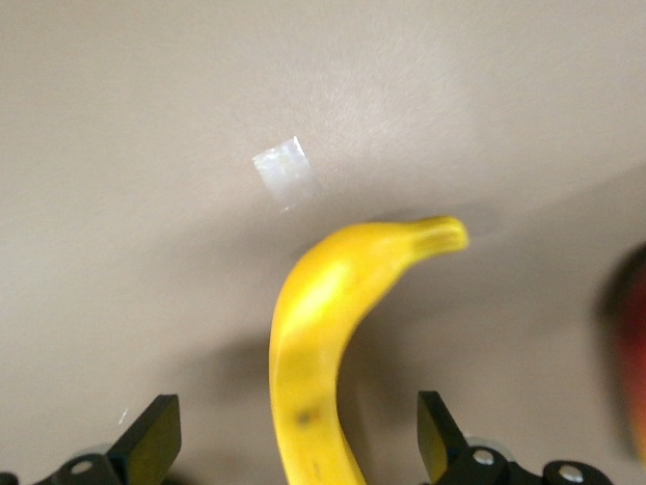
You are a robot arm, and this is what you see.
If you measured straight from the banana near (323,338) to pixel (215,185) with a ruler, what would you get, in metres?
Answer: 0.091
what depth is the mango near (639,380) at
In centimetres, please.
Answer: 17.5
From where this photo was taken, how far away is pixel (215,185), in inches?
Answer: 7.8
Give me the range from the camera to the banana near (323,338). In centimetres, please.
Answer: 17.2
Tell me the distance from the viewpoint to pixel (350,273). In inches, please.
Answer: 6.7
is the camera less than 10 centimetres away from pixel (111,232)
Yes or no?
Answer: no
